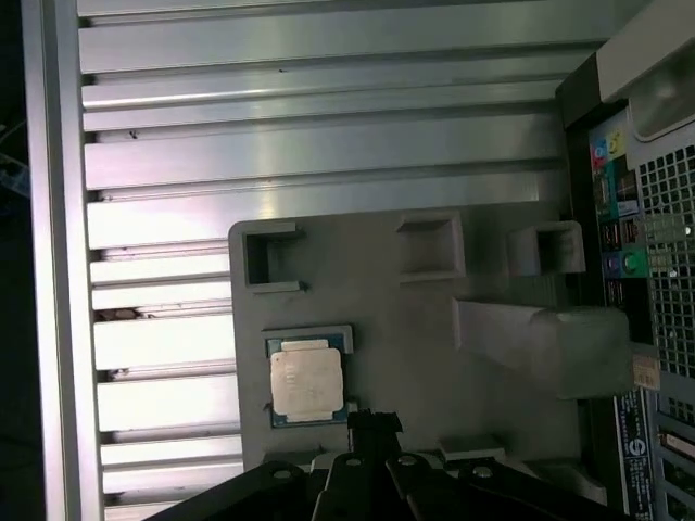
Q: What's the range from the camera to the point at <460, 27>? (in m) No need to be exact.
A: Around 0.29 m.
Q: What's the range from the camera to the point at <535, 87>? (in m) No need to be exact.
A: Around 0.29 m.
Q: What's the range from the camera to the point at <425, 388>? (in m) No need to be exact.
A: Around 0.28 m.
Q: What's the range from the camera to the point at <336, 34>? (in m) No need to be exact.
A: Around 0.29 m.
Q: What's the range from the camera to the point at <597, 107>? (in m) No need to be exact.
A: Around 0.24 m.
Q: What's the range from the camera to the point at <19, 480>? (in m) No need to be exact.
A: Around 1.08 m.
